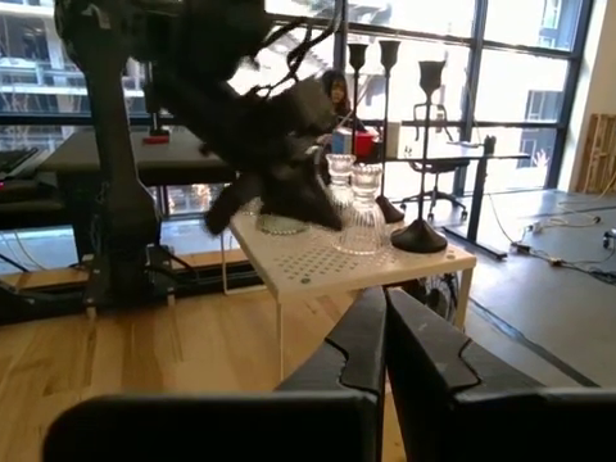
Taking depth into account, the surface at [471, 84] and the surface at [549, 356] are 3.252m apart.
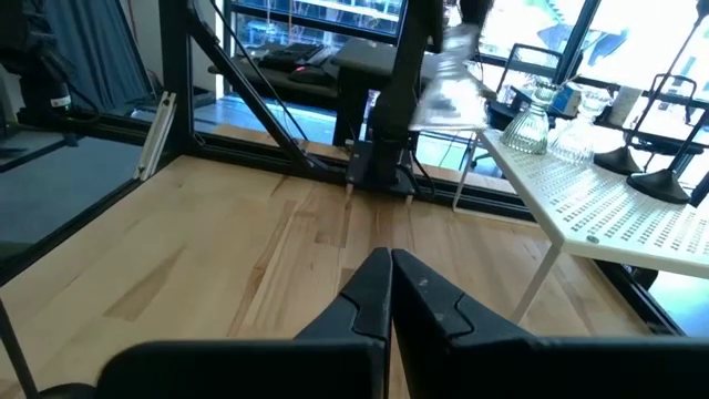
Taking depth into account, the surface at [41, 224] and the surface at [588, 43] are 3.932m apart.
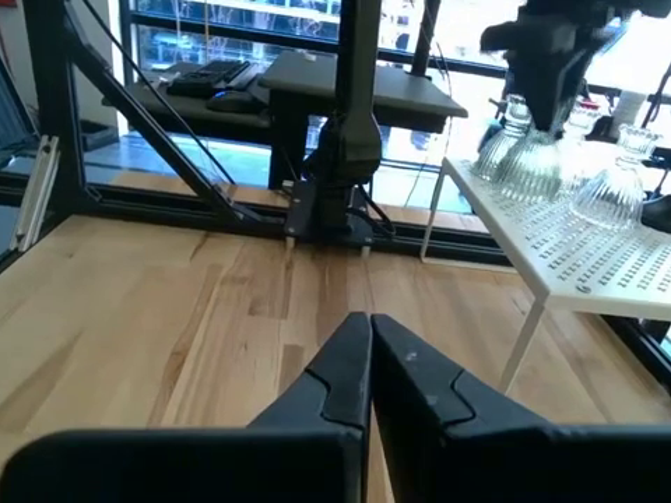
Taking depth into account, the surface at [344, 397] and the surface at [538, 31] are 0.349m apart.
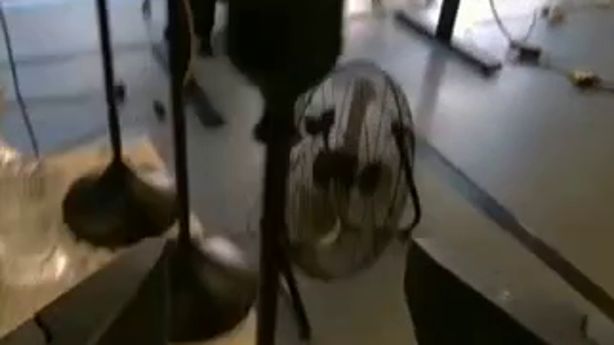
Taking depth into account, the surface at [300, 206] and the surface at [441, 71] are 1.615m apart.
